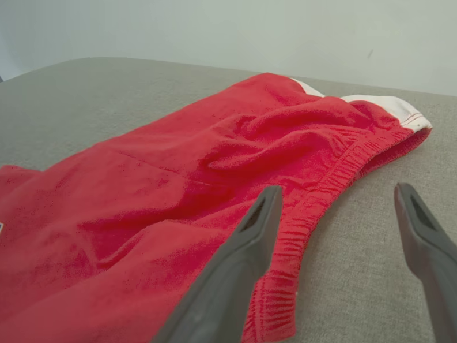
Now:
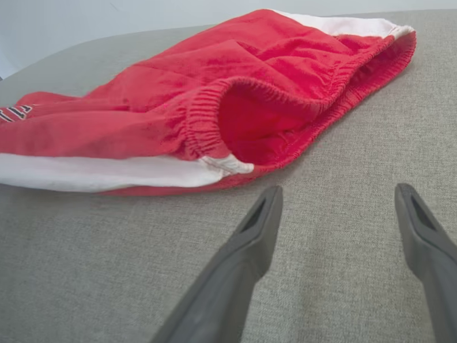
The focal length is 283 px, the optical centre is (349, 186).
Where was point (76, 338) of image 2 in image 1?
out of view
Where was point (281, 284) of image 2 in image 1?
out of view
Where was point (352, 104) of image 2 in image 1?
moved
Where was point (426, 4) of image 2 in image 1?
[451, 81]
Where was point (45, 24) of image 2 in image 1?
[54, 29]
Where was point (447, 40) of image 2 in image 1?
out of view
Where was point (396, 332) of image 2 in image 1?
out of view
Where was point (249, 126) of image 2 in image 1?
hidden
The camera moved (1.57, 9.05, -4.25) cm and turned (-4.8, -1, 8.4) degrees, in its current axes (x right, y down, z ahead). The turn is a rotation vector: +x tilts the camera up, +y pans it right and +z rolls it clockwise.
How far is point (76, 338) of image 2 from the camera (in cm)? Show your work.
Same point in image 1: out of view, so can't triangulate
Depth ≈ 13.5 cm
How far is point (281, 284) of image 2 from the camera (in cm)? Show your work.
Same point in image 1: out of view, so can't triangulate
Depth ≈ 14.0 cm
